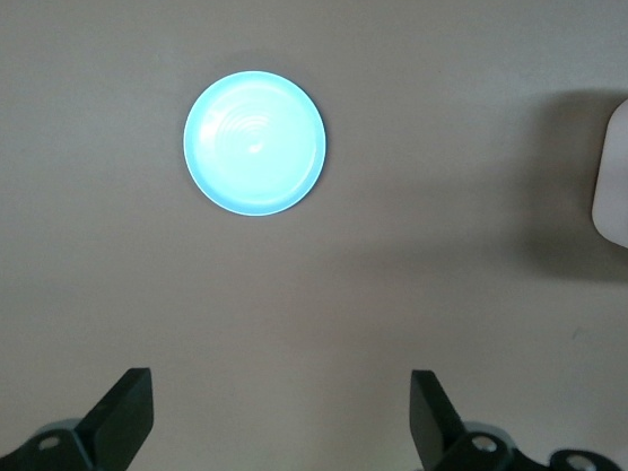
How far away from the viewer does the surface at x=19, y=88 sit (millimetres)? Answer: 572 mm
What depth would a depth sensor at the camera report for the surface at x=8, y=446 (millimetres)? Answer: 673 mm
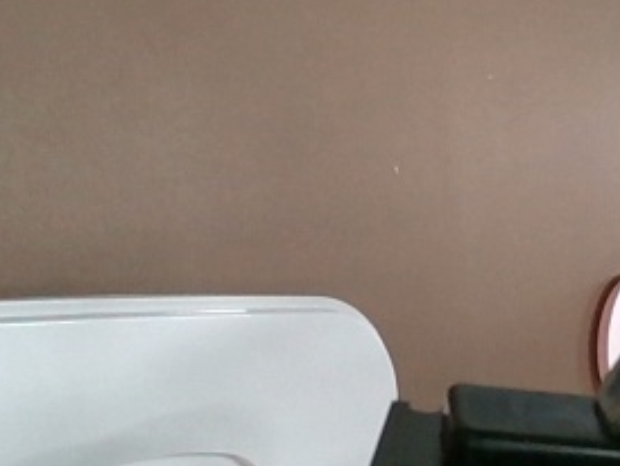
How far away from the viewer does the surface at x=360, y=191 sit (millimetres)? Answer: 707 mm
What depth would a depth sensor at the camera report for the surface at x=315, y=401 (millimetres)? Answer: 466 mm
